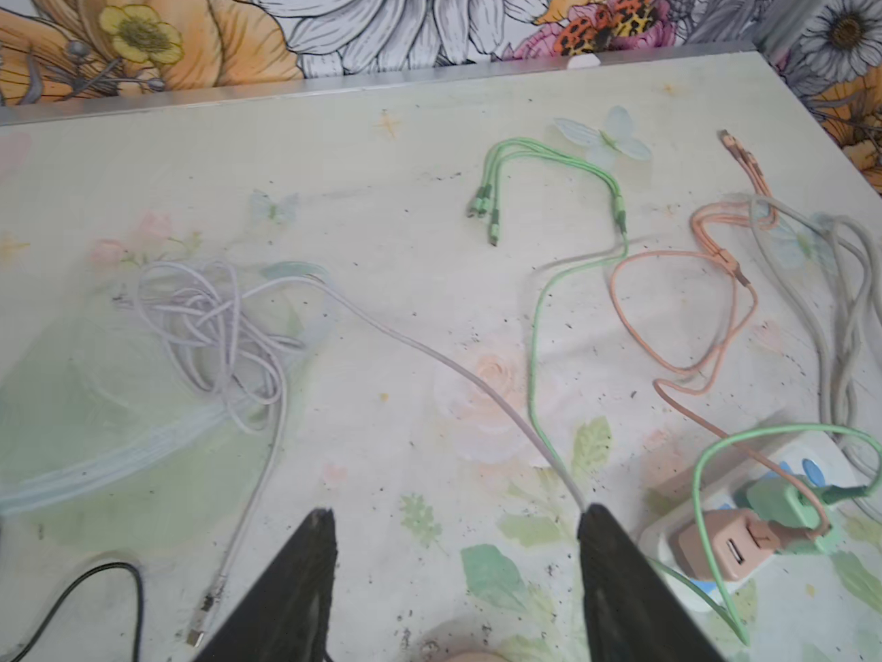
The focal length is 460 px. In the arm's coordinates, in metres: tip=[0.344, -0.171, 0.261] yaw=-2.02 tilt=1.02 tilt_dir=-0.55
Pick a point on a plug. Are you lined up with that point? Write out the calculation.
Plug: pixel (742, 537)
Where the gripper would land if lowered vertically: (393, 564)
Offset right in the image ~ 0.205 m
Offset up in the image ~ 0.011 m
Image right, in the arm's axes = (cos(yaw), sin(yaw)) = (cos(-2.02), sin(-2.02)) = (-0.434, -0.901)
Image up, in the arm's axes = (-sin(yaw), cos(yaw)) = (0.901, -0.434)
Move = offset right * image right + offset up * image up = 0.205 * (-0.434, -0.901) + 0.011 * (0.901, -0.434) = (-0.079, -0.189) m
Target = tip + move = (0.344, -0.171) + (-0.079, -0.189) = (0.265, -0.360) m
Distance to move = sqrt((-0.079)**2 + (-0.189)**2) = 0.205 m
Lined up (within 0.02 m)? 0.205 >= 0.02, so no
